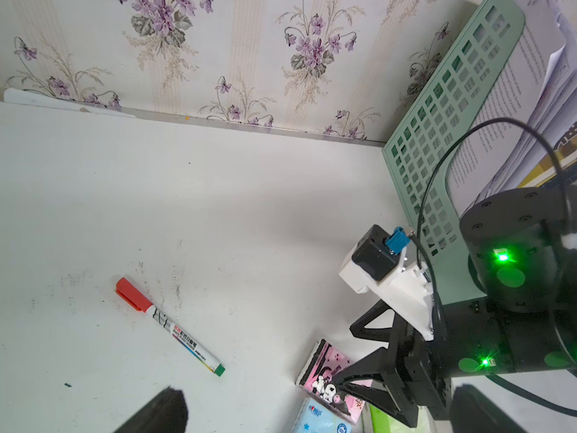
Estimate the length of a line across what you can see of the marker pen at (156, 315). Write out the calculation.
Physical span ≈ 14.2 cm
Edge pixels: (117, 282), (222, 373)
Apparent span = √((222 − 117)² + (373 − 282)²) = 139 px
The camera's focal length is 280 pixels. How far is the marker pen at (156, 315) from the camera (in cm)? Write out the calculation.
Distance from the camera = focal length × physical span ÷ apparent span = 280 × 14.2 ÷ 139 = 28.6 cm
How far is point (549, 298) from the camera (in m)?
0.17
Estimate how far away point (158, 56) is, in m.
0.40
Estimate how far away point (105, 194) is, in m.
0.35
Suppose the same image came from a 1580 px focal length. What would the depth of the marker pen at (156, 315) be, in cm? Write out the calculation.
Distance from the camera = focal length × physical span ÷ apparent span = 1580 × 14.2 ÷ 139 = 161.4 cm
